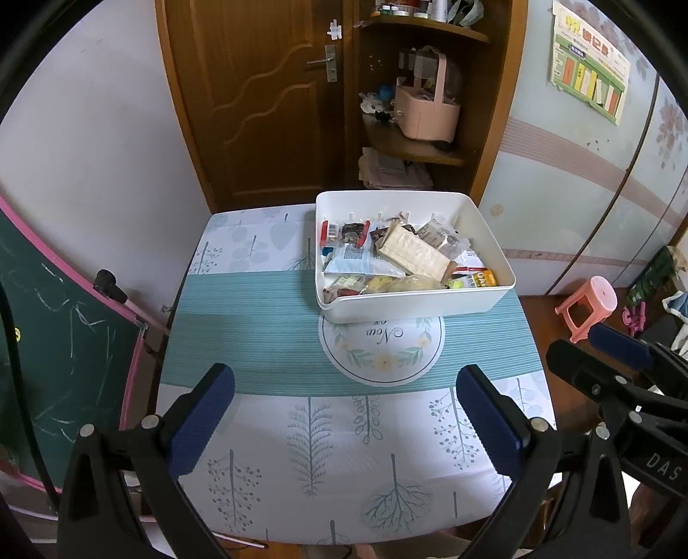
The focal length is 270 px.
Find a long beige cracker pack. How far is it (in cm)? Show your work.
Location: (415, 251)
Edges: (405, 271), (426, 242)
Size in pixels = √((426 - 405)² + (271 - 242)²) = 36 px
Actual size ≈ 5.7 cm
Depth = focal length × actual size / size in pixels = 270 × 5.7 / 36 = 42.8 cm
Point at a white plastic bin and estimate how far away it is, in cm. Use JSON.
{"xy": [413, 307], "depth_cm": 37.4}
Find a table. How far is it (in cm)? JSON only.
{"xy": [258, 335], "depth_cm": 40.2}
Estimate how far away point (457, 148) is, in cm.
70.5
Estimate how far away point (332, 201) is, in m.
0.49
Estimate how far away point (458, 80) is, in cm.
55.2
